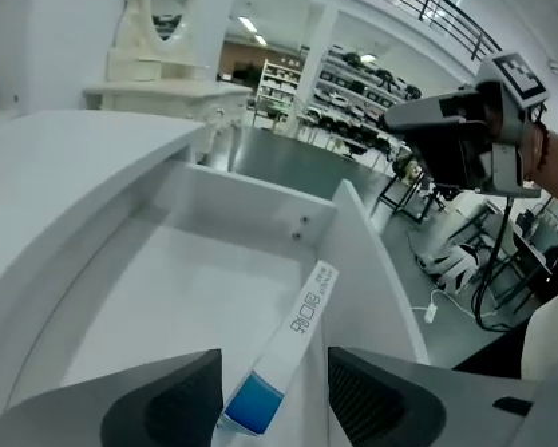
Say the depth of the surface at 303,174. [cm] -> 243.0
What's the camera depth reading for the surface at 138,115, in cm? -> 23.2
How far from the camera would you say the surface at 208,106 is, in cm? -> 64.7
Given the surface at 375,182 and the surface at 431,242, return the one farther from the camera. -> surface at 375,182
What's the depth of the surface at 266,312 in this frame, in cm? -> 20.5
